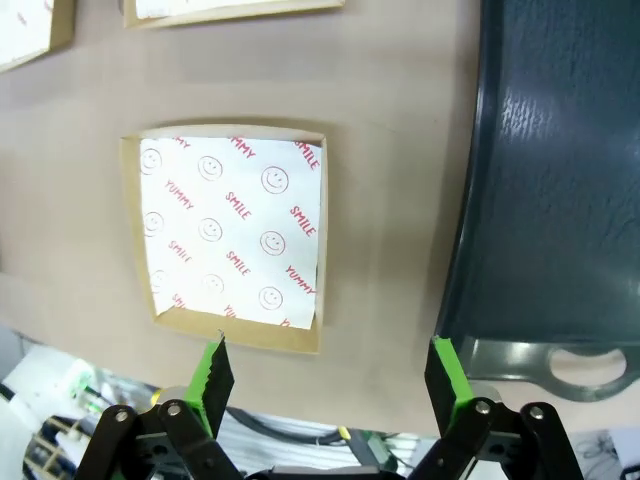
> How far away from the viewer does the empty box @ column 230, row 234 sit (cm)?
24 cm
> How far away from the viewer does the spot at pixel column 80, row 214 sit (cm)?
26 cm
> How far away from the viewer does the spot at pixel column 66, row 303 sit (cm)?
31 cm
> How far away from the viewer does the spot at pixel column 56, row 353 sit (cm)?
53 cm
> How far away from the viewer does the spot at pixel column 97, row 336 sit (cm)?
33 cm
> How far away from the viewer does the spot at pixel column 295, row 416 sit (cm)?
32 cm
